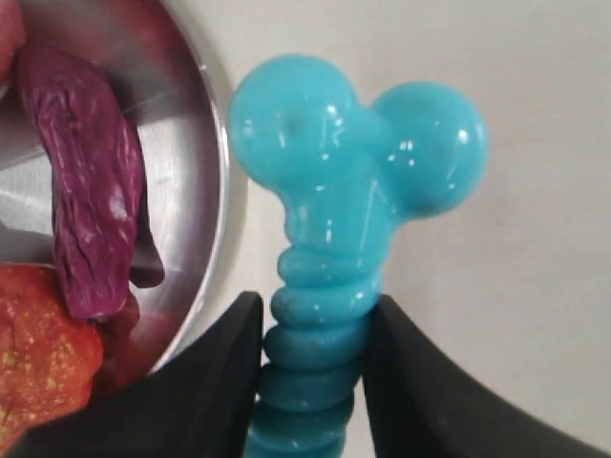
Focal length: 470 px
Work out which of pixel (503, 322) and pixel (347, 191) is closer to the camera. Reply in plain English. -> Pixel (347, 191) is in front.
Is pixel (518, 215) at a shallower depth than pixel (181, 419)? -> no
How far does pixel (386, 136) lie from the point of view of this shot? Roughly is fine. Reply in plain English. -> It's roughly 0.11 m from the lens.
